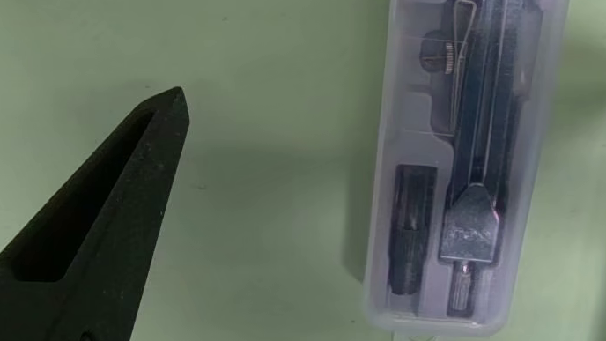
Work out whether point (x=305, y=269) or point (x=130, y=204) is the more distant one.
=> point (x=305, y=269)
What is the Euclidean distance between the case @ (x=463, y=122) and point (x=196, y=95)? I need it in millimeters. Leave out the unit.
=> 63
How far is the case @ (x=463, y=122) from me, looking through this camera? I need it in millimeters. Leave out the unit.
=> 122
